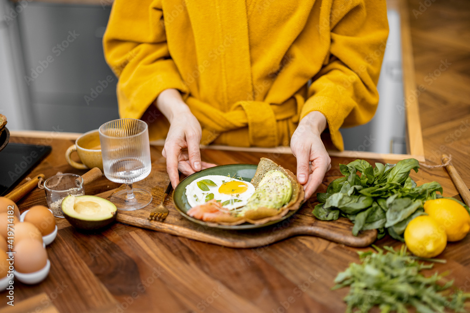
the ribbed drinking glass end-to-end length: 6.3 inches
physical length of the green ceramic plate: 8.9 inches
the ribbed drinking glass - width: 3.2 inches
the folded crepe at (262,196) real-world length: 7.2 inches
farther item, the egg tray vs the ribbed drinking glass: the ribbed drinking glass
